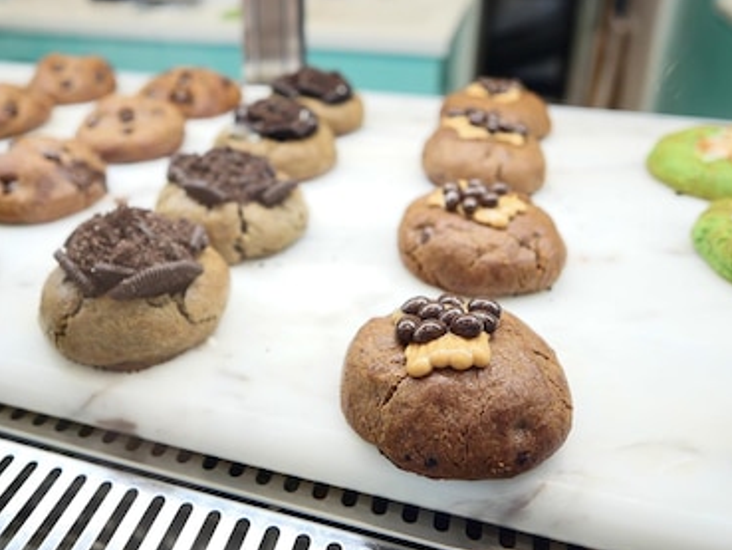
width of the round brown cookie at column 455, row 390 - 84 mm
